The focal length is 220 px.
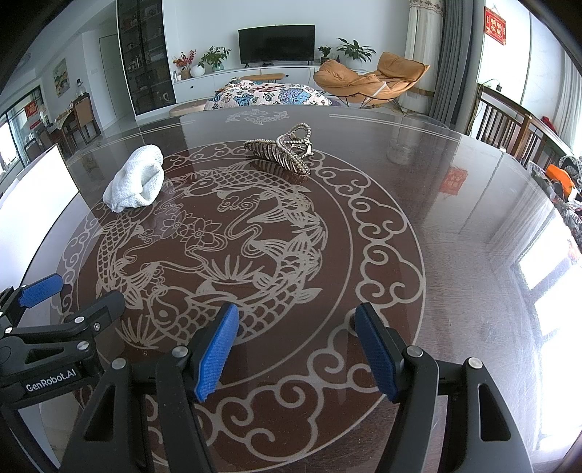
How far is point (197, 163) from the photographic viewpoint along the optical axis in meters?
0.236

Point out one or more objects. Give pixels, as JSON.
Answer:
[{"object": "round glass-topped table", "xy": [454, 255]}]

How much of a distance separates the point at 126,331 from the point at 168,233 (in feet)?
0.286

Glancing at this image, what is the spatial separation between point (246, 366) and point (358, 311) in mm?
66

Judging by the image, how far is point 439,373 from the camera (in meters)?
0.064

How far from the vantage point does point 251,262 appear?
14.8 centimetres

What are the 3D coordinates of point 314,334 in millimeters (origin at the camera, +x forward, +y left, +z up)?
(117, -11, -47)

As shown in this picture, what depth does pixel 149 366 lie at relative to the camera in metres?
0.067

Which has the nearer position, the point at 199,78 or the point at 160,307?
the point at 160,307

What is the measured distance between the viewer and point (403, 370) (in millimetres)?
67

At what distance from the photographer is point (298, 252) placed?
0.502 feet

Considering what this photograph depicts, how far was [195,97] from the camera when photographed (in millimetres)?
2153

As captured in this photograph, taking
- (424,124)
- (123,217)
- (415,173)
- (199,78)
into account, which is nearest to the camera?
(123,217)

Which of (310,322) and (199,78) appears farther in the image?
(199,78)

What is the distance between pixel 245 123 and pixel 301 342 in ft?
1.099

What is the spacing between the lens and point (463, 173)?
0.777ft

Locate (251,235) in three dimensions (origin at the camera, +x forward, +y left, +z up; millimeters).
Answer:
(162, 32, 10)

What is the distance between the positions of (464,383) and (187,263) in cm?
17.2
